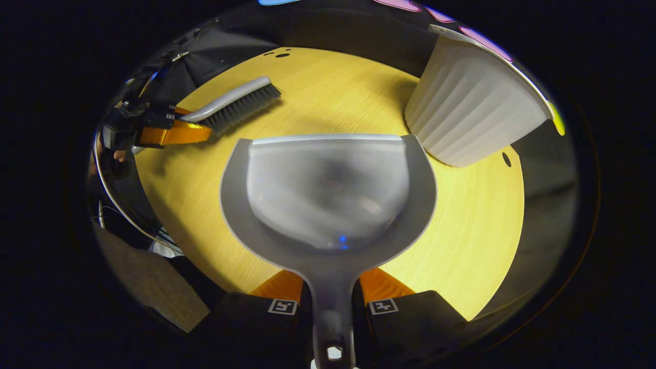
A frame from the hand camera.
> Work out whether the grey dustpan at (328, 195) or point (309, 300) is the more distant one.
The grey dustpan at (328, 195).
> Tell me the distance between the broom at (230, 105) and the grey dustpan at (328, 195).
190mm.
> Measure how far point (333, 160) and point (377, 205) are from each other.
70mm.
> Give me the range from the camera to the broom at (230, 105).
164mm.
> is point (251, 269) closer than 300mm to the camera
Yes.
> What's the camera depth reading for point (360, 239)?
151mm.
